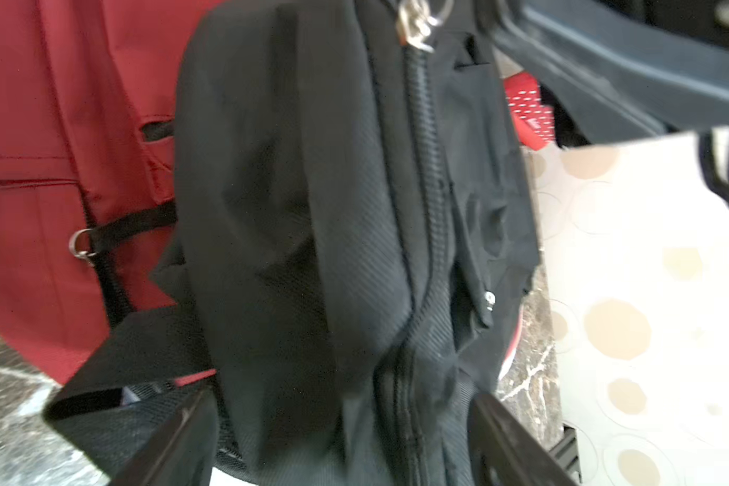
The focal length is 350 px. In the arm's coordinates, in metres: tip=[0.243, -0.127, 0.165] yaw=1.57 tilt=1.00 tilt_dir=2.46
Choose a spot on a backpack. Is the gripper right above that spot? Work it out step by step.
Backpack: at (376, 207)
Spot straight below the gripper: (340, 408)
Error right in the image ~ -0.004 m
Error up in the image ~ 0.048 m
Image right, in the arm's axes = (cos(yaw), sin(yaw)) = (cos(1.57), sin(1.57)) = (0.001, 1.000)
Image up, in the arm's axes = (-sin(yaw), cos(yaw)) = (-1.000, 0.001)
Move = error right * image right + error up * image up = -0.004 * (0.001, 1.000) + 0.048 * (-1.000, 0.001) = (-0.048, -0.004) m
New position = tip + move = (0.243, -0.127) + (-0.048, -0.004) = (0.195, -0.131) m
Distance to move = sqrt((-0.048)**2 + (-0.004)**2) = 0.048 m
Lined up (within 0.02 m)? 0.048 >= 0.02, so no
